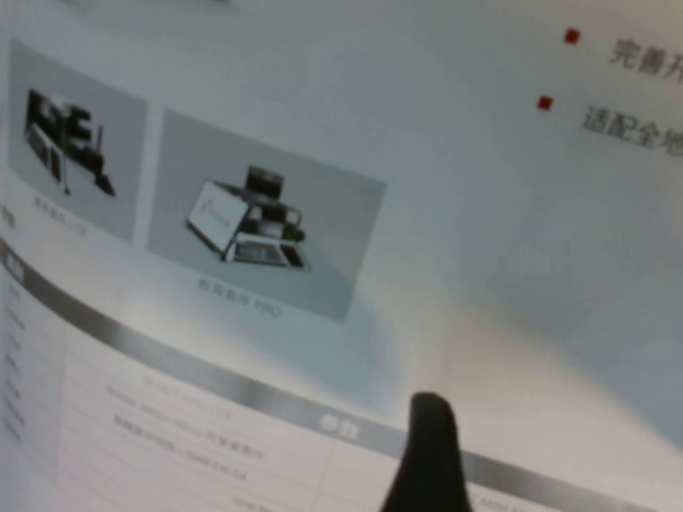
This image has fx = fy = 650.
Operator: Range to pixel x=612, y=454? [centimetres]
Robot: 12.9 cm
Operator: camera to pixel x=266, y=218 distance pls
[centimetres]
Robot: 12.8 cm
Operator: What is the depth value of pixel x=455, y=482? [centimetres]
Robot: 8.7 cm
Operator: Tell me which of pixel x=353, y=216 and pixel x=50, y=341 sits nearer to the lens.
Robot: pixel x=353, y=216
Operator: Pixel x=292, y=182 vs pixel x=117, y=358: is the first one farther from the camera? Write 1 for yes and 0 for no.
Robot: 0
Operator: How far off is pixel x=612, y=454 from pixel x=50, y=341? [centimetres]
Robot: 12.9 cm
Operator: Please give distance of pixel x=455, y=482 from pixel x=266, y=218. [centimetres]
Robot: 6.4 cm
